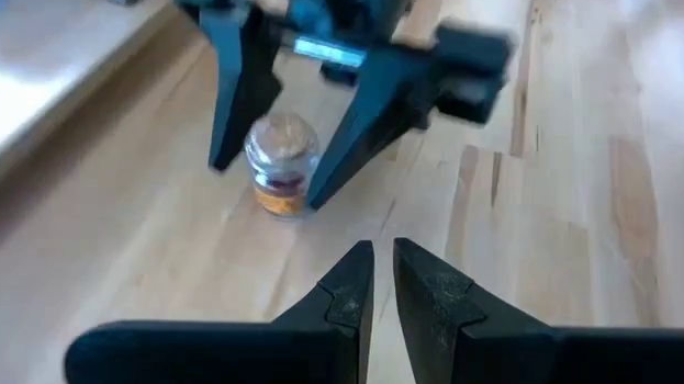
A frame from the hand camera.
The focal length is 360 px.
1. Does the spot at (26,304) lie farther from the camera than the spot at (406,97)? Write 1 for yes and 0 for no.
1
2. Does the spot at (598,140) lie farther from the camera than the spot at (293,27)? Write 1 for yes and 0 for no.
1
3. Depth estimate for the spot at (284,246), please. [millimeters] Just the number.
214
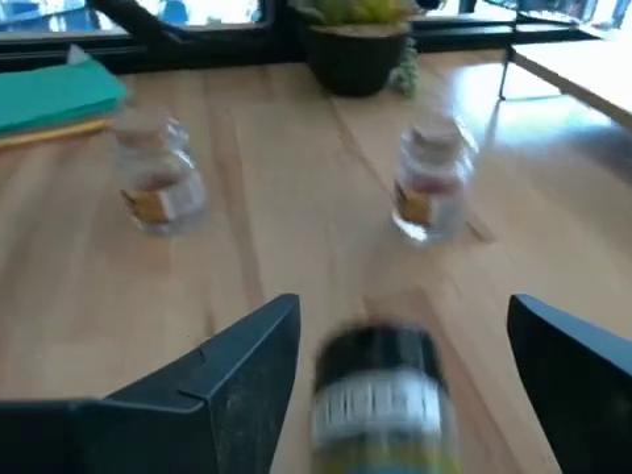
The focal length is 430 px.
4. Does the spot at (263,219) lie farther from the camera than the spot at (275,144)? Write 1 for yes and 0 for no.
0
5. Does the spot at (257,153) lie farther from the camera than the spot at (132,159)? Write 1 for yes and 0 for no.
1
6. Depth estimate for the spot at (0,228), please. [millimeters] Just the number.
260
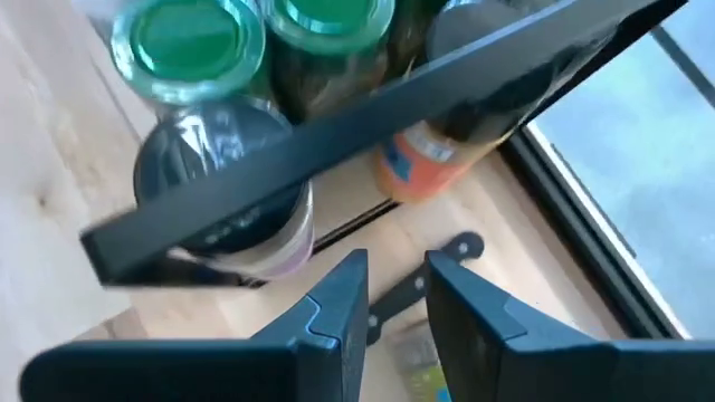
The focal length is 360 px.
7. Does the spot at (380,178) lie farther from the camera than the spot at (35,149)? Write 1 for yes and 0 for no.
0
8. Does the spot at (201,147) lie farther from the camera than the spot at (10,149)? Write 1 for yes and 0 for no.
0
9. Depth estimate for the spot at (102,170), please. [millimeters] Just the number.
240
